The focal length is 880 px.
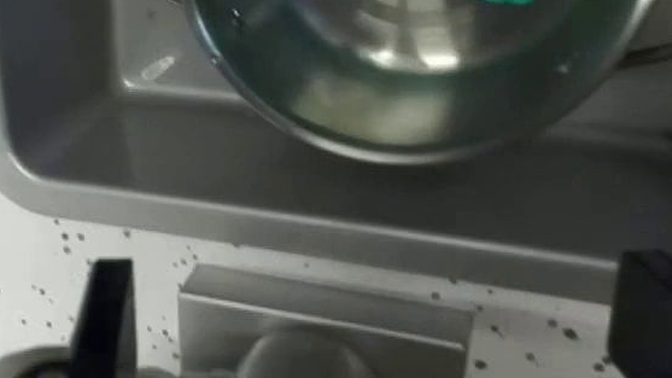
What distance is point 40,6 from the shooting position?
0.29m

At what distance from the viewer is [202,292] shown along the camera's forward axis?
29.4 centimetres

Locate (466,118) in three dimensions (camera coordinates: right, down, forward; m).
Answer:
(0.035, -0.019, 0.249)

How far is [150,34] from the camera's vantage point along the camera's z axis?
1.043ft

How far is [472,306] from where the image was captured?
11.00 inches

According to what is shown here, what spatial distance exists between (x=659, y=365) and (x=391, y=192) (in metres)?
0.12

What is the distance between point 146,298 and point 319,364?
69 millimetres

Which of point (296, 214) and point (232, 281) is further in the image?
point (232, 281)

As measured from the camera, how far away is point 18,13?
276 millimetres

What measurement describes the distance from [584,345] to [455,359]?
3.8 centimetres

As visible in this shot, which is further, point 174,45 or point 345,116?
point 174,45

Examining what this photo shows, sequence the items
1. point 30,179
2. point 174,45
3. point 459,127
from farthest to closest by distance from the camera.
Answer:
1. point 174,45
2. point 30,179
3. point 459,127

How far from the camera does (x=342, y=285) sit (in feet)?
0.95

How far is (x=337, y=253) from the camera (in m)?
0.27

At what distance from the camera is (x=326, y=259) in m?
0.27

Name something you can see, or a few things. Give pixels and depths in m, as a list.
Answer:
- two-handled silver pot [381, 99]: 0.264 m

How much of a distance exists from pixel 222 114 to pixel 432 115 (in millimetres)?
87

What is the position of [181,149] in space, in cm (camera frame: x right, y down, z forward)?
(-5.2, -1.3, 29.4)
